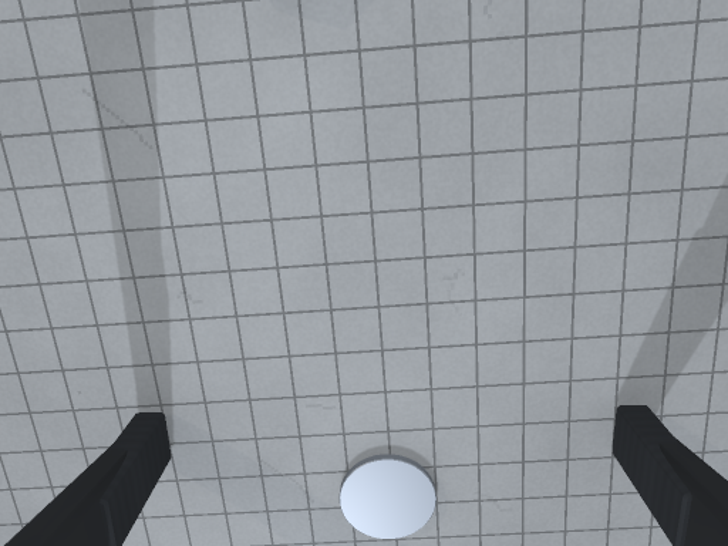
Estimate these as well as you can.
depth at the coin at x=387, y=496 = 12.6 centimeters.
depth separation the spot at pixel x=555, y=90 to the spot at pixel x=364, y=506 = 2.6 centimeters.
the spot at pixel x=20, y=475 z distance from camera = 12.8 centimeters.
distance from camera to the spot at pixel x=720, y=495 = 8.9 centimeters.
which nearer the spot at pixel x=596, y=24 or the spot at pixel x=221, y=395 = The spot at pixel x=596, y=24.
